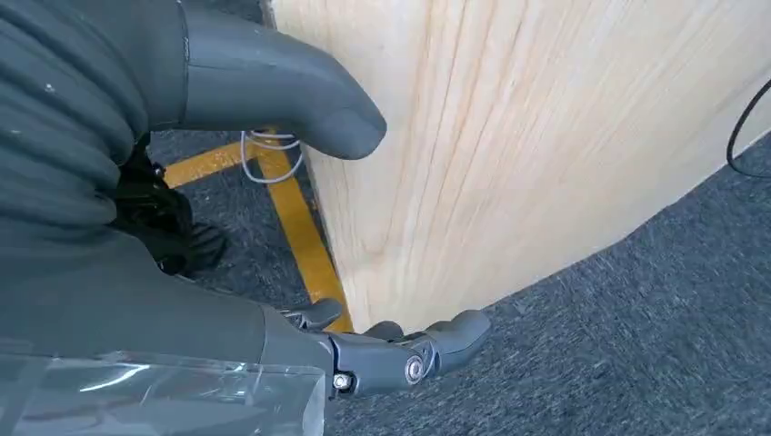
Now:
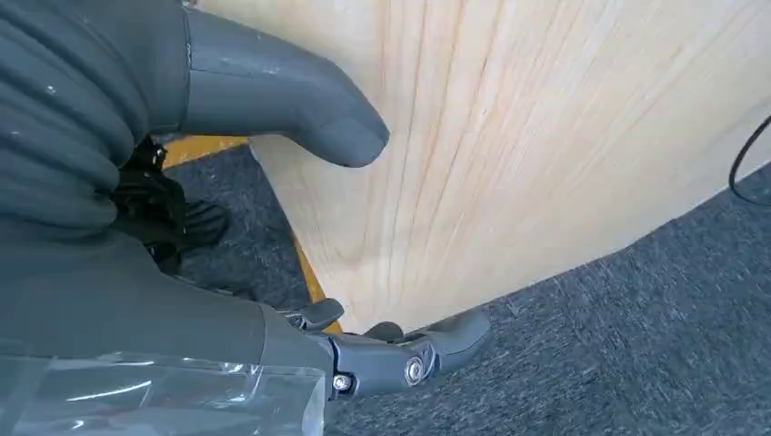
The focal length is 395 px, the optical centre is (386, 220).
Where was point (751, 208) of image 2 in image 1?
[738, 191]
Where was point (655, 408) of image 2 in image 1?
[670, 396]
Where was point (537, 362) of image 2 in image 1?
[548, 360]
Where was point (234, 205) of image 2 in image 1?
[231, 226]
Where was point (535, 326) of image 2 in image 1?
[543, 324]
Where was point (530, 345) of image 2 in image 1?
[539, 343]
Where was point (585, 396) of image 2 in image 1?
[599, 390]
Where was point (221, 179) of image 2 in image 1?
[216, 200]
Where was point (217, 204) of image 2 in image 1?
[214, 226]
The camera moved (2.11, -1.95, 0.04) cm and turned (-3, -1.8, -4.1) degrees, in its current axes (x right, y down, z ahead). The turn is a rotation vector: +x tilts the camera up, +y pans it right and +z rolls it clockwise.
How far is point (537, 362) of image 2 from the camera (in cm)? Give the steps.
Same point in image 1: (548, 360)
Lens distortion: small
Corrected for the turn = (548, 360) rotated by (3, 1.8, 4.1) degrees = (550, 350)
Shift in x = 550 - 537 = 13 px
Pixels from centre = 550 - 386 = 164 px
Depth = (focal length * move right - pixels from centre * move ahead) / shift = (395 * 2.11 - 164 * 0.04) / 13 = (833.45 - 6.56) / 13 = 826.89 / 13 = 63.6 cm
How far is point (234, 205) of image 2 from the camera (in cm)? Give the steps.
Same point in image 1: (231, 226)
Lens distortion: small
Corrected for the turn = (231, 226) rotated by (3, 1.8, 4.1) degrees = (246, 195)
Shift in x = 246 - 234 = 12 px
Pixels from centre = 246 - 386 = -140 px
Depth = (focal length * move right - pixels from centre * move ahead) / shift = (395 * 2.11 - (-140) * 0.04) / 12 = (833.45 - (-5.6)) / 12 = 839.05 / 12 = 69.9 cm
